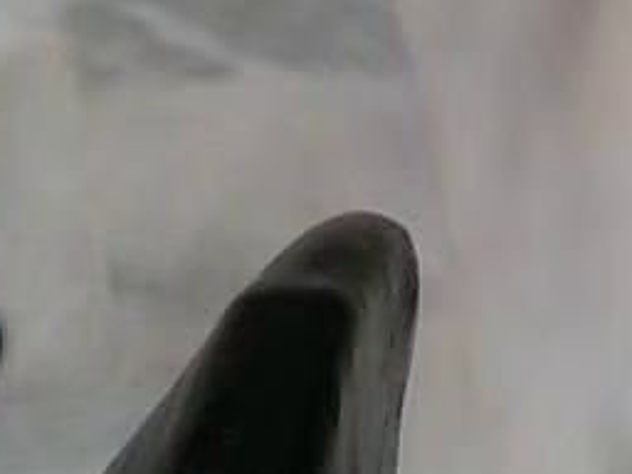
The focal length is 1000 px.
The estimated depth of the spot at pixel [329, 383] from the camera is 6.8 cm.
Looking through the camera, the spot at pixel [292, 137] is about 74.0 cm away.
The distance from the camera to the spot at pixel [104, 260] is 72.9 cm.
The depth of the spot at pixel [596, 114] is 72.8 cm.
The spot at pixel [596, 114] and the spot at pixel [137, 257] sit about 34.9 cm from each other.
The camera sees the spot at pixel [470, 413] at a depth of 69.2 cm.
